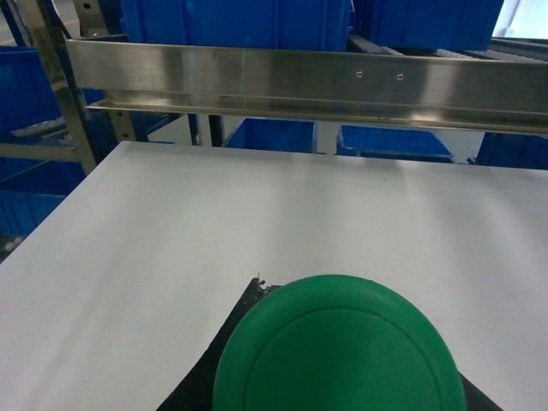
<question>For the white flat tabletop at (258, 215) and the round green button cap at (340, 345), which is farther from the camera?
A) the round green button cap
B) the white flat tabletop</question>
<answer>B)</answer>
<question>Between the spot at (526, 106) and the spot at (134, 254), which is nearer the lens?
A) the spot at (526, 106)
B) the spot at (134, 254)</question>
<answer>B)</answer>
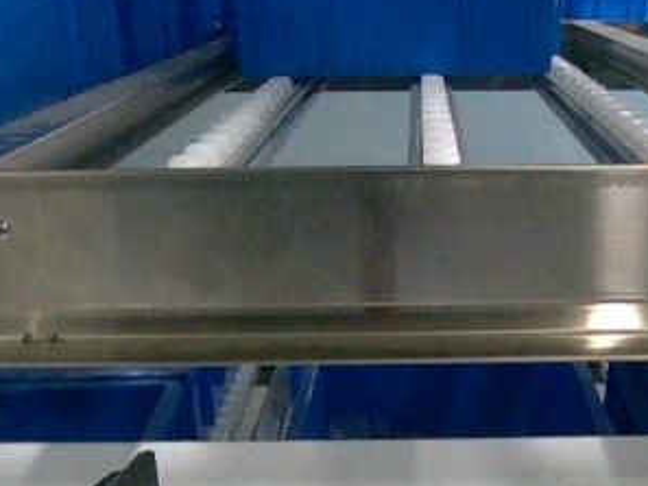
<question>For the spot at (234, 304) and the spot at (234, 129), which is farther from the camera?
A) the spot at (234, 129)
B) the spot at (234, 304)</question>
<answer>A)</answer>
<question>Between the spot at (553, 86) and the spot at (182, 330), which is nearer the lens?
A) the spot at (553, 86)
B) the spot at (182, 330)</question>
<answer>B)</answer>
